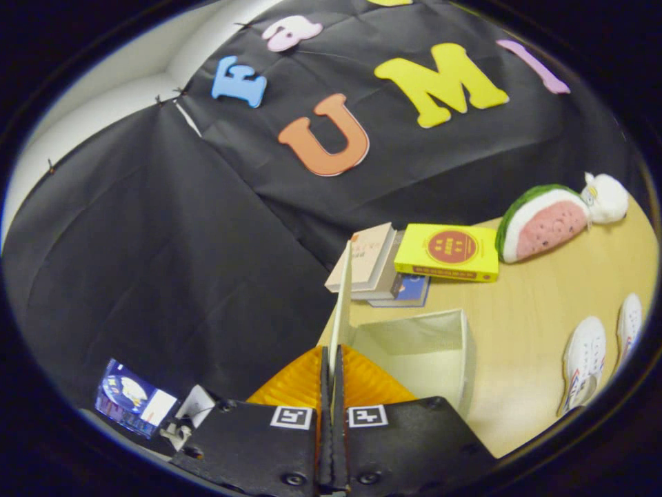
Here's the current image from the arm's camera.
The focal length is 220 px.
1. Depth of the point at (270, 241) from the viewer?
38.7 inches.
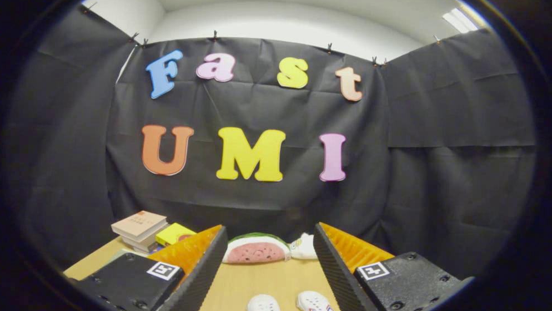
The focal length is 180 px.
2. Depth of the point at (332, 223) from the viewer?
38.3 inches.
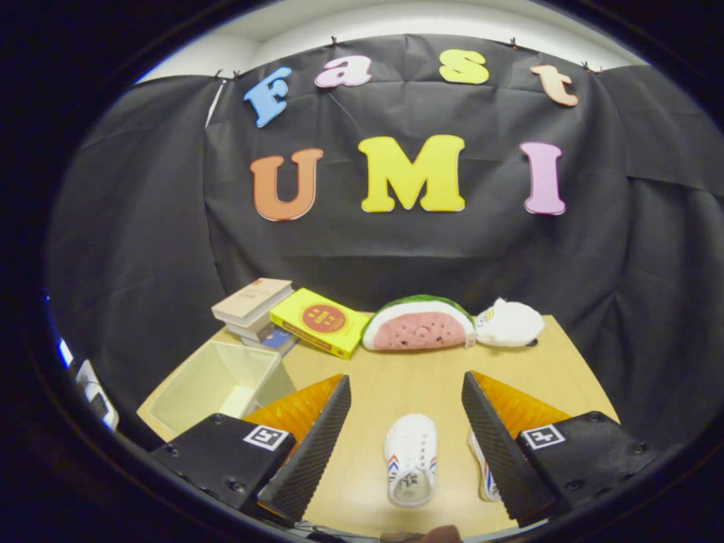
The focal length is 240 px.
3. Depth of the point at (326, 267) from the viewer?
36.8 inches.
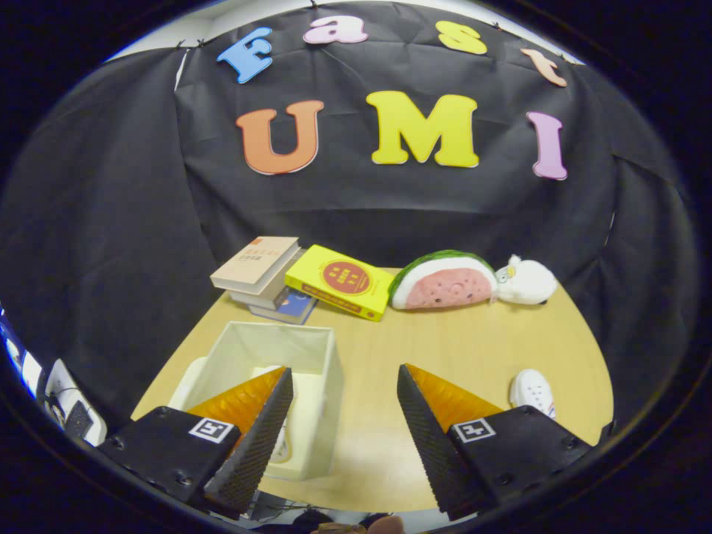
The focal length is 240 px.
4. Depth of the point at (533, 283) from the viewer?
20.4 inches.
